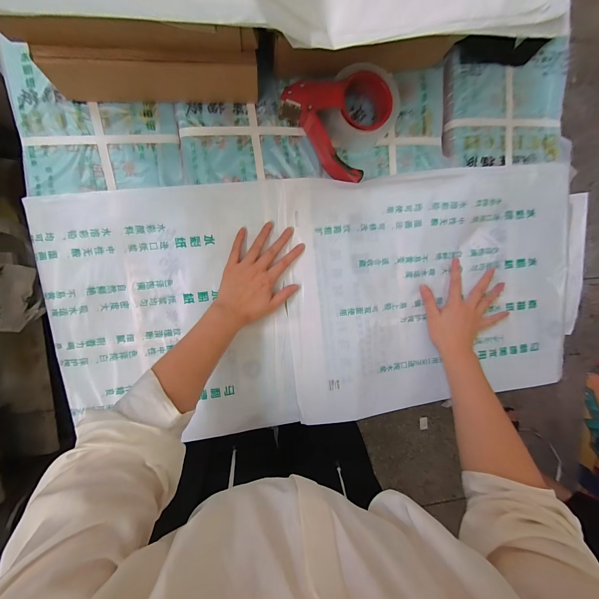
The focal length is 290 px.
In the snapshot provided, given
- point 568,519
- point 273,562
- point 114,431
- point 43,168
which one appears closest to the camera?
point 273,562

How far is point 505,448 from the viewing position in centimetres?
36.9

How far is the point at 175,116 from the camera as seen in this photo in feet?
1.42

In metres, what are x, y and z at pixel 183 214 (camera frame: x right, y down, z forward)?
(-0.177, -0.131, 0.438)

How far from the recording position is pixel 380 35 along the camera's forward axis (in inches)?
11.80

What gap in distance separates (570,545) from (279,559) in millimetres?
277

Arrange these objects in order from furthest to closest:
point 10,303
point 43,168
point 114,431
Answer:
point 10,303, point 43,168, point 114,431

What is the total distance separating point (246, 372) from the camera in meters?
0.47

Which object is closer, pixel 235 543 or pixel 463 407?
pixel 235 543

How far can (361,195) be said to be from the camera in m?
0.47

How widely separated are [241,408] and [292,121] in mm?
469

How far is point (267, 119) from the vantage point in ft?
1.46

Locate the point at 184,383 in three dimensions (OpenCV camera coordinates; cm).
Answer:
(-13.1, 9.5, 32.6)

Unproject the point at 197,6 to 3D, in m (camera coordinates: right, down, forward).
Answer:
(-0.077, -0.221, 0.216)

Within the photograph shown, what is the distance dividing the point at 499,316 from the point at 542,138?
1.081ft

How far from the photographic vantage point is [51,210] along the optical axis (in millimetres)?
411

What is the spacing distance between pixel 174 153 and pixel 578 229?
3.307 feet

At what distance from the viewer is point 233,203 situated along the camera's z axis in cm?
44.0

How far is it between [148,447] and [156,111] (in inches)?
17.79

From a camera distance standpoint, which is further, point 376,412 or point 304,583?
point 376,412

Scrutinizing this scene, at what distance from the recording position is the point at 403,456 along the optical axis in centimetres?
134.2

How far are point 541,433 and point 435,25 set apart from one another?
189.6cm

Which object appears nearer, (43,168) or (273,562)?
(273,562)
